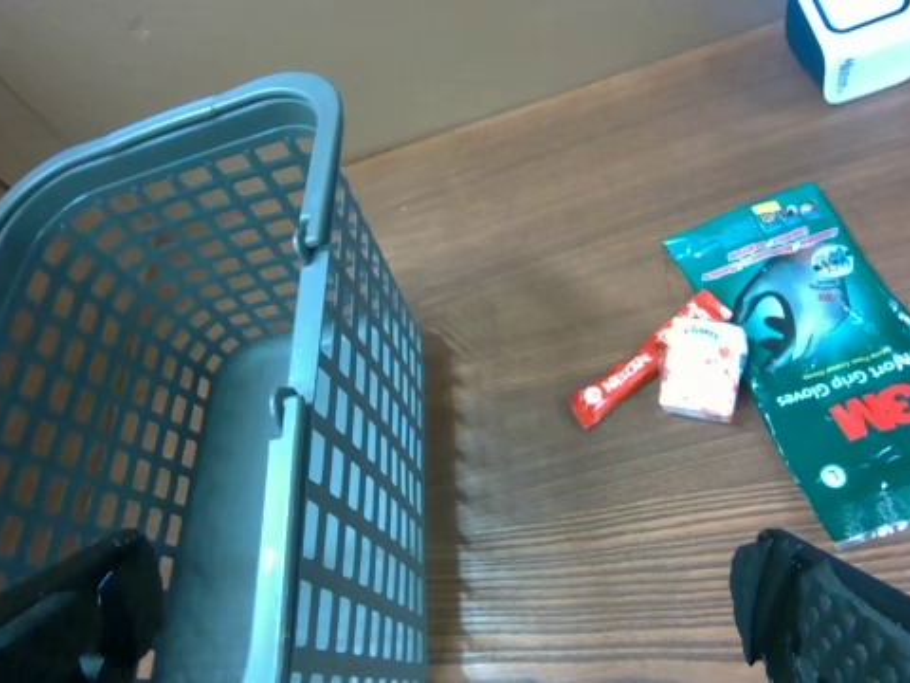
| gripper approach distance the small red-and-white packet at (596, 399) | 371 millimeters |
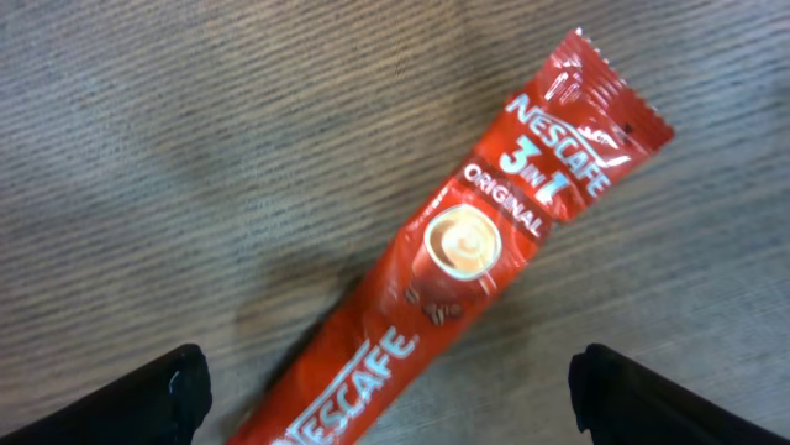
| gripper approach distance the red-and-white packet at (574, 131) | 16 millimeters |
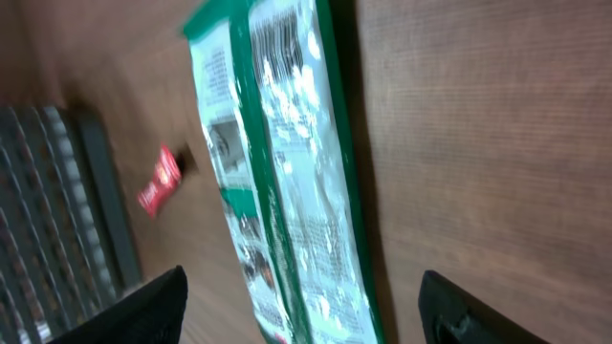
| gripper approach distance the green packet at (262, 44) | 106 millimeters |
